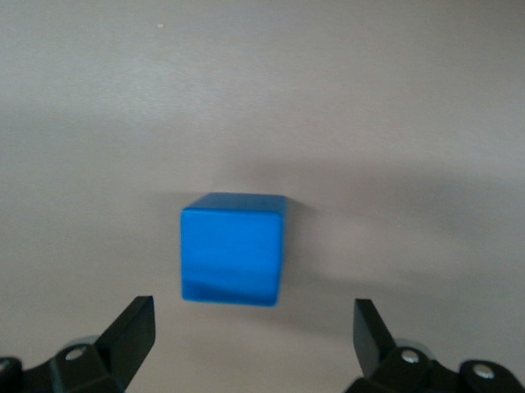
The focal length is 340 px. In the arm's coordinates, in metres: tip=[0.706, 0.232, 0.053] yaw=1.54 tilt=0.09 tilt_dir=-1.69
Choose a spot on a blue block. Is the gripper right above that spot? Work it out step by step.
Blue block: pixel (231, 230)
Going straight down, the gripper lands at: (259, 301)
Error right in the image ≈ -0.013 m
Error up in the image ≈ 0.037 m
Image right, in the arm's axes = (cos(yaw), sin(yaw)) = (cos(1.54), sin(1.54)) = (0.031, 1.000)
Image up, in the arm's axes = (-sin(yaw), cos(yaw)) = (-1.000, 0.031)
Move = error right * image right + error up * image up = -0.013 * (0.031, 1.000) + 0.037 * (-1.000, 0.031) = (-0.037, -0.012) m
Target = tip + move = (0.706, 0.232) + (-0.037, -0.012) = (0.669, 0.220) m
Length of the move = sqrt((-0.037)^2 + (-0.012)^2) = 0.039 m
Lined up (within 0.02 m)? 0.039 >= 0.02, so no
